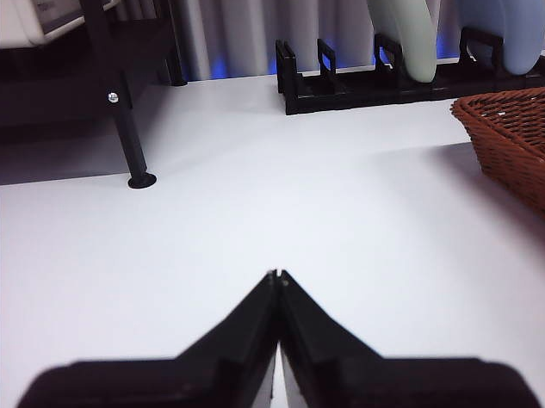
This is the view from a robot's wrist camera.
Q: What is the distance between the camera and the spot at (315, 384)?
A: Its depth is about 0.070 meters.
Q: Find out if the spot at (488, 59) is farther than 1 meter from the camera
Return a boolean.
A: False
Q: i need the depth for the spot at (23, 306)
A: 0.272 meters, roughly.
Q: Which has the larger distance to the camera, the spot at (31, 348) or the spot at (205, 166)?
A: The spot at (205, 166) is further away.
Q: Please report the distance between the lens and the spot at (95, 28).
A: Somewhere near 0.315 meters.
